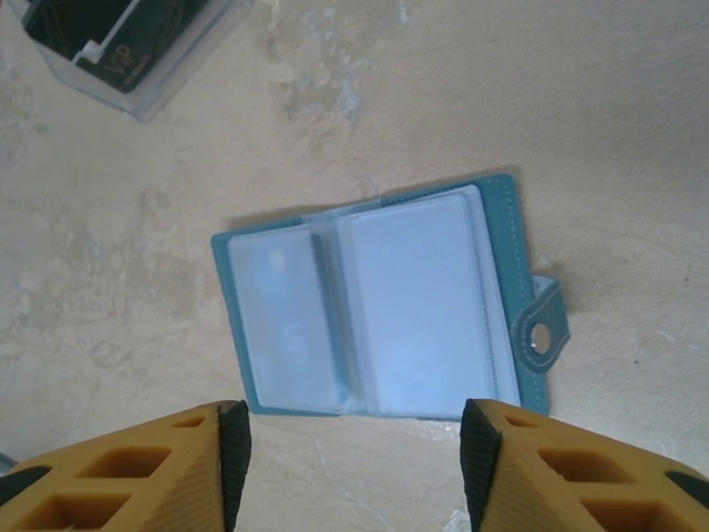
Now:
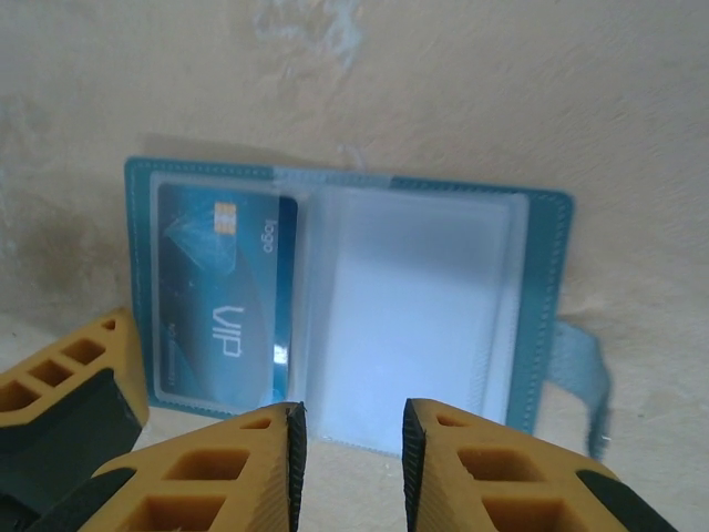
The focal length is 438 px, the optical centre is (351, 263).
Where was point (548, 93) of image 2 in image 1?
[500, 109]
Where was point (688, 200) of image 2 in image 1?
[631, 168]
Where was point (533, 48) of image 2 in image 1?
[482, 78]
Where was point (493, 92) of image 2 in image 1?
[459, 117]
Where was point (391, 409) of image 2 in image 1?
[422, 378]
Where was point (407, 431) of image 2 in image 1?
on the gripper
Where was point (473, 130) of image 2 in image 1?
[449, 148]
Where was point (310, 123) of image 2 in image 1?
[334, 167]
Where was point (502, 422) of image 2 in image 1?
[512, 380]
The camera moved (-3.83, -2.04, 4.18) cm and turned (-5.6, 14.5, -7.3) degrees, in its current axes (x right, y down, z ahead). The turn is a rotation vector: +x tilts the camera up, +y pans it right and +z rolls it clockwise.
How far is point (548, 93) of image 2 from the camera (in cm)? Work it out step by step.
Match in image 1: (500, 109)
Lens distortion: small
Corrected for the turn = (500, 109) rotated by (5.6, -14.5, 7.3) degrees = (408, 83)
Shift in x = 408 - 548 = -140 px
Pixels from centre = 408 - 351 = 57 px
Depth = (focal length * move right - pixels from centre * move ahead) / shift = (438 * (-3.83) - 57 * 4.18) / (-140) = (-1677.54 - 238.26) / (-140) = -1915.8 / (-140) = 13.7 cm
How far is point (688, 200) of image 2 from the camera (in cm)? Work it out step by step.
Match in image 1: (631, 168)
Lens distortion: small
Corrected for the turn = (631, 168) rotated by (5.6, -14.5, 7.3) degrees = (509, 163)
Shift in x = 509 - 688 = -179 px
Pixels from centre = 509 - 351 = 158 px
Depth = (focal length * move right - pixels from centre * move ahead) / shift = (438 * (-3.83) - 158 * 4.18) / (-179) = (-1677.54 - 660.44) / (-179) = -2337.98 / (-179) = 13.1 cm
